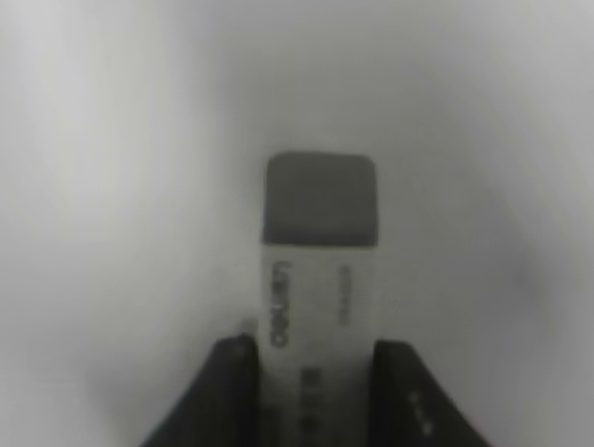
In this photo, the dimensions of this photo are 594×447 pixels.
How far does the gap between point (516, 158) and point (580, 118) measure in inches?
0.46

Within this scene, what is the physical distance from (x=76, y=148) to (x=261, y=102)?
0.03 m

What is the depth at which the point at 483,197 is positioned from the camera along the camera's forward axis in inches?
5.22

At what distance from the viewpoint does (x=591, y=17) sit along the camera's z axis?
0.13m

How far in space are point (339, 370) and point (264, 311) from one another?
1.3cm

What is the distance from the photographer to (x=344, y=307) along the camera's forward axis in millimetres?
105

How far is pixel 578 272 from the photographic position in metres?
0.14

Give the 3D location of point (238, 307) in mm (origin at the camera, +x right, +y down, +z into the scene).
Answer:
(-10, 14, 136)

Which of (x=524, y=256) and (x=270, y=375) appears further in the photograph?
(x=524, y=256)

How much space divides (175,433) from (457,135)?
6.7 centimetres

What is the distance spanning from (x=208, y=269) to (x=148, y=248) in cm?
1.1

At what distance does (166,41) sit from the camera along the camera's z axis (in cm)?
12.5

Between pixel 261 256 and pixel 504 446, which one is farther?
pixel 504 446

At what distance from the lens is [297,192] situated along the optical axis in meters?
0.10

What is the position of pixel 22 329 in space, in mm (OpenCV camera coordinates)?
(-46, 18, 137)

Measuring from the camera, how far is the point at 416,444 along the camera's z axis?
3.50 inches

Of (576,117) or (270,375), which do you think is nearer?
(270,375)

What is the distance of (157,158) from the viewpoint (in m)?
0.13

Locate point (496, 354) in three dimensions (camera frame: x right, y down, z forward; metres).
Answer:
(0.034, 0.022, 0.140)

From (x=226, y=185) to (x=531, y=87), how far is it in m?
0.05

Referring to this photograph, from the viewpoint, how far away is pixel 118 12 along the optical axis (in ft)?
0.41
